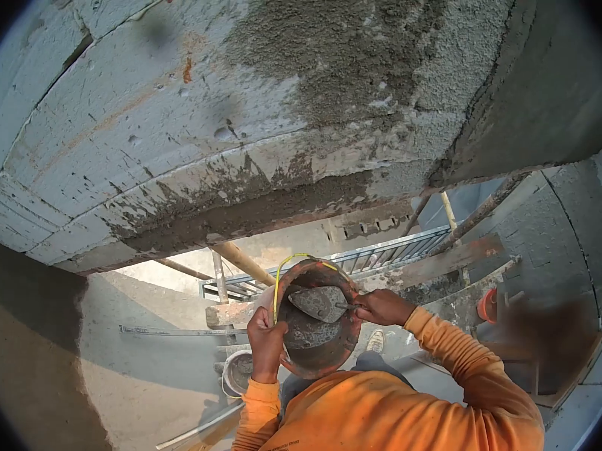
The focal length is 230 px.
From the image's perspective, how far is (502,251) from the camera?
57.59 inches

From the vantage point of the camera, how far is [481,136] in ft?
0.94

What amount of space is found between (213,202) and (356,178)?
0.24 metres

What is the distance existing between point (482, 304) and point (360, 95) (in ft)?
5.51

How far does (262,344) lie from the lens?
38.4cm

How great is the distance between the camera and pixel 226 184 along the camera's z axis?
0.33 meters

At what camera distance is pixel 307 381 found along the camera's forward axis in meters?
0.55

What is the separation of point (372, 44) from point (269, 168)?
21.2cm

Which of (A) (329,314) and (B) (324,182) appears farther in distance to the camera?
(A) (329,314)

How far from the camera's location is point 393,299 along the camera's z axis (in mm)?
470

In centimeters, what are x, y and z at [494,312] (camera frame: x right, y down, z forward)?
(137.0, 61.6, 112.2)

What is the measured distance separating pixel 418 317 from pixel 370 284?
47.52 inches

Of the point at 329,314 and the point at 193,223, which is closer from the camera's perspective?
the point at 193,223

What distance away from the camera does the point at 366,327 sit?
4.445 ft

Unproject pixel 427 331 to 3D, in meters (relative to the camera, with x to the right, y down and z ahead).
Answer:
(0.257, 0.217, 0.385)

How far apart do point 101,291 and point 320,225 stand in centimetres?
714.0

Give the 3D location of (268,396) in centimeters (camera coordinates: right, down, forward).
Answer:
(-6.2, 31.9, 34.2)

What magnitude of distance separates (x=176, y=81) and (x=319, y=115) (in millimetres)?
160

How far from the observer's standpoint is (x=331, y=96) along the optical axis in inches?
8.68

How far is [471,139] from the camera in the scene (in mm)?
295
